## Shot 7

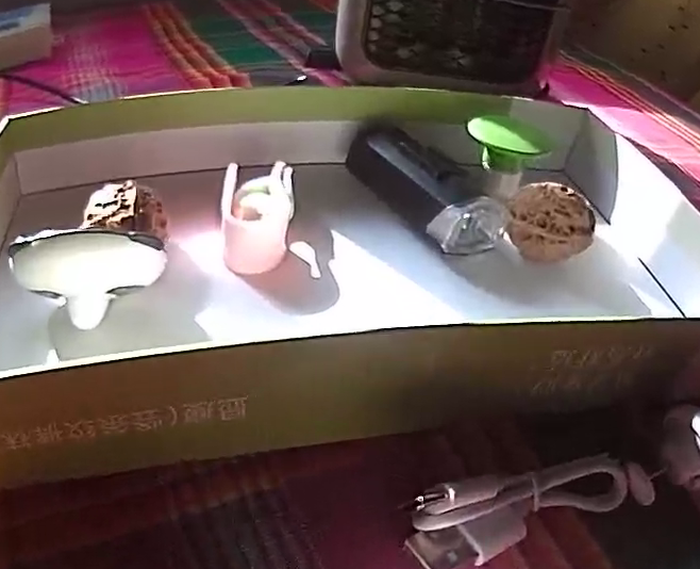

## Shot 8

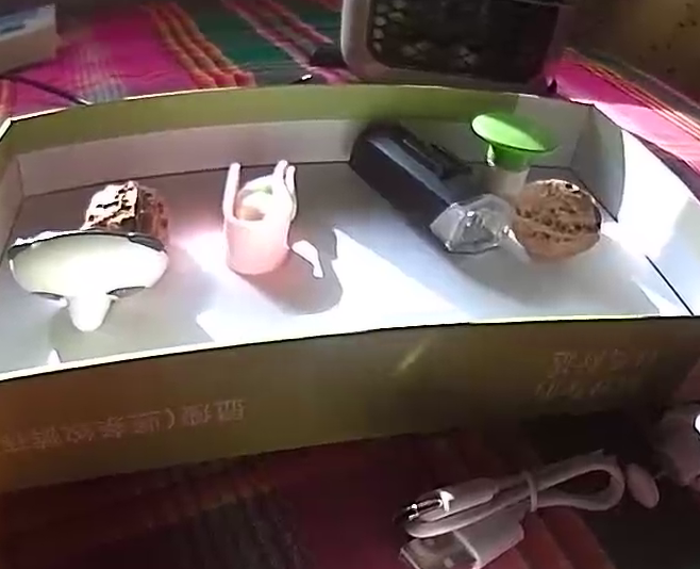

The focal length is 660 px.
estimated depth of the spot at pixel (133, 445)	13.7 cm
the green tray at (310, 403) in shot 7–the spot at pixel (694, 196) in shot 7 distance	26.4 cm
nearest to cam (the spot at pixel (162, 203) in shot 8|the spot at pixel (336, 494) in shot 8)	the spot at pixel (336, 494) in shot 8
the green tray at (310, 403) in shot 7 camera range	14.1 cm
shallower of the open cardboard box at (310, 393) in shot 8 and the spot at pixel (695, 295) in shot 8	the open cardboard box at (310, 393) in shot 8
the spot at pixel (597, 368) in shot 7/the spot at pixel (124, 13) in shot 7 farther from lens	the spot at pixel (124, 13) in shot 7
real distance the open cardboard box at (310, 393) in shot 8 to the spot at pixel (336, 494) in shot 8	2.7 cm
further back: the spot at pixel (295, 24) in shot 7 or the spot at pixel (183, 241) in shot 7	the spot at pixel (295, 24) in shot 7
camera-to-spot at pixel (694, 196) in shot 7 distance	31.2 cm
